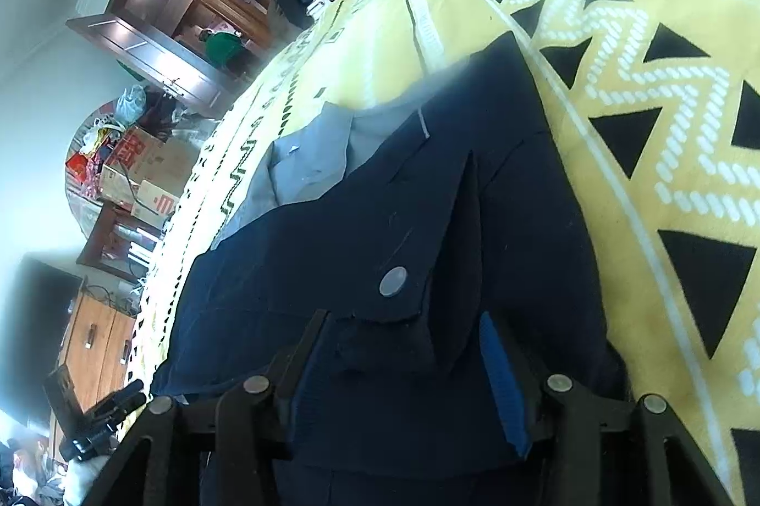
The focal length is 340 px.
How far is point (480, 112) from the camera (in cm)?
17.3
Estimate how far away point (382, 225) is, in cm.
17.6
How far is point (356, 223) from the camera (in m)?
0.191
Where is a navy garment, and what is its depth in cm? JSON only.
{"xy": [354, 229], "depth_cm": 18.9}
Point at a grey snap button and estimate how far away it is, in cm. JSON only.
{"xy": [393, 282], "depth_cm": 15.1}
